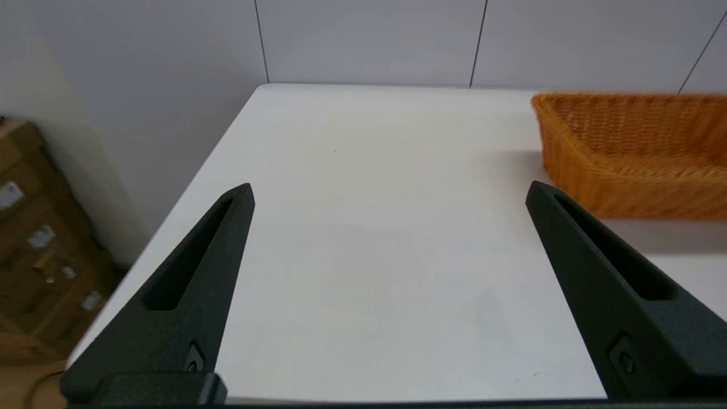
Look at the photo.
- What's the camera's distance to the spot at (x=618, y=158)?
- 52.7 centimetres
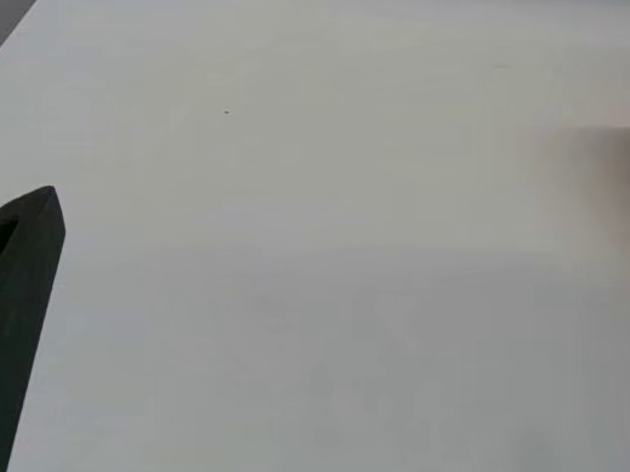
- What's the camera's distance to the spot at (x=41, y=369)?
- 35.0 centimetres
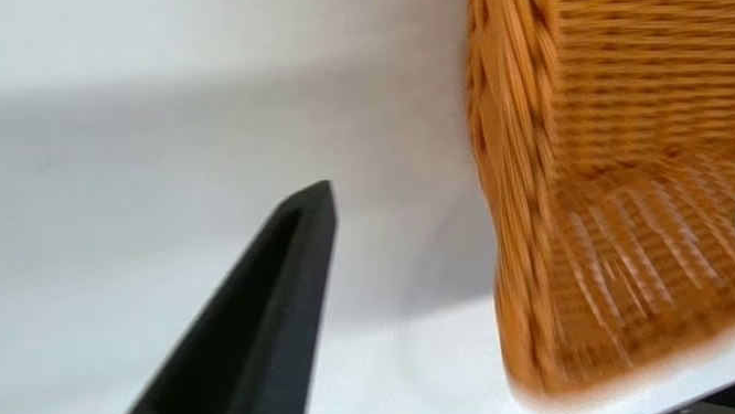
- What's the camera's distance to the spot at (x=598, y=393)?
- 23.5 centimetres
